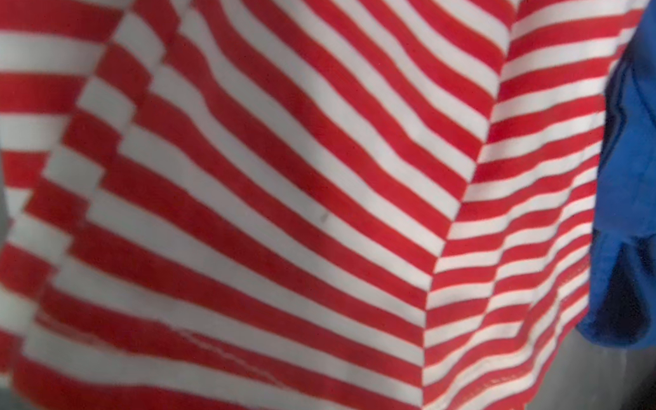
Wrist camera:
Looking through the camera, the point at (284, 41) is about 8 cm away.
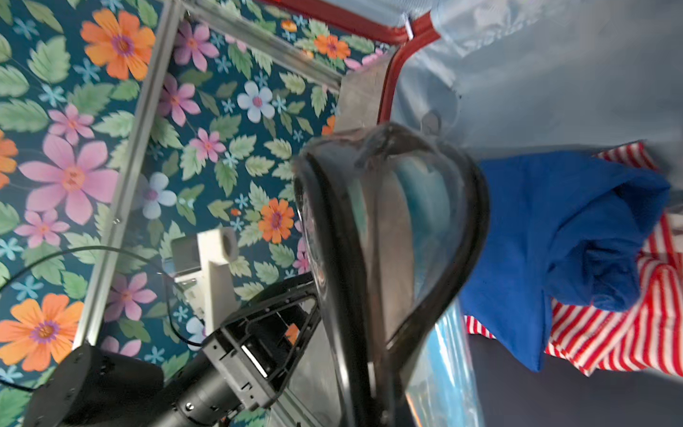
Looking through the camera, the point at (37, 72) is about 60 cm away.
